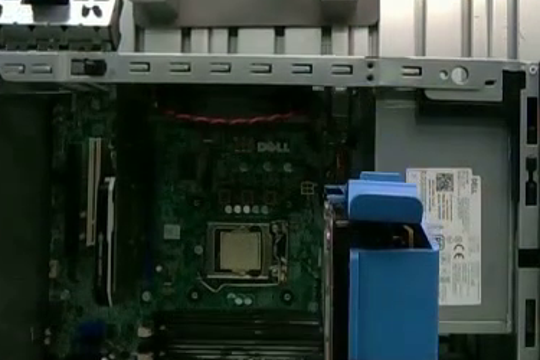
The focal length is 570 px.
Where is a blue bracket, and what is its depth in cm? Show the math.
Position in the image: (390, 252)
Edge pixels: (350, 274), (437, 263)
Size in the image = sqrt((437 - 350)^2 + (274 - 263)^2) = 88 px
Real size: about 2.0 cm
Depth = focal length * real size / size in the image = 570 * 2.0 / 88 = 13.0 cm
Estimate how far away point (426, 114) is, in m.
0.325
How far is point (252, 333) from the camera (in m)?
0.456
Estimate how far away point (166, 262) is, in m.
0.460
